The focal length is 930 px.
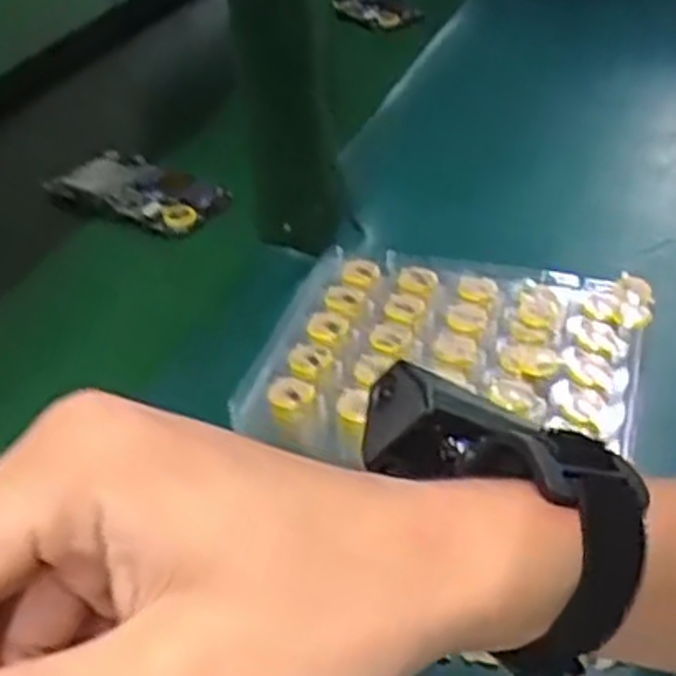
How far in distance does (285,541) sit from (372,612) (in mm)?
24

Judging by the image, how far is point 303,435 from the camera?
1.326 feet

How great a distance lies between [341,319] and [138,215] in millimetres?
228

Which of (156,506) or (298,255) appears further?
(298,255)

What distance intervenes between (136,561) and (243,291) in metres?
0.375

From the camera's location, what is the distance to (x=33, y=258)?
62.3 centimetres

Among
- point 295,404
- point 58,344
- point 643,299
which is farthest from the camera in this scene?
point 58,344

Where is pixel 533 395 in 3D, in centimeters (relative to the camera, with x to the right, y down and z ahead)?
(8.6, 2.5, 40.5)

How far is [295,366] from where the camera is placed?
42.9 cm

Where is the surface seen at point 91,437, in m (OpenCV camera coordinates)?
(-0.050, 0.020, 0.193)

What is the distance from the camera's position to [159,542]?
0.626 feet

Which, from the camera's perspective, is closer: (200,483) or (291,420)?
(200,483)

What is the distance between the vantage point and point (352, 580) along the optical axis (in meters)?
0.199

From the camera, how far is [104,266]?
1.955 ft

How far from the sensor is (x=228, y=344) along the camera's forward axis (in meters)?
0.581

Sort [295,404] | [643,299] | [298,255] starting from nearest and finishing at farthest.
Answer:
1. [295,404]
2. [643,299]
3. [298,255]

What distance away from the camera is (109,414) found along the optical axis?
0.196 m

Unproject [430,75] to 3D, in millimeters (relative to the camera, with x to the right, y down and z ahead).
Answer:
(81, -230, 821)

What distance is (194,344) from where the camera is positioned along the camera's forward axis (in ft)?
1.917

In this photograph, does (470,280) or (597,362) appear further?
(470,280)

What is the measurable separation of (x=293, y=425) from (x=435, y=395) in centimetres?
14.2

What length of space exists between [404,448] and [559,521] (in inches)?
2.53
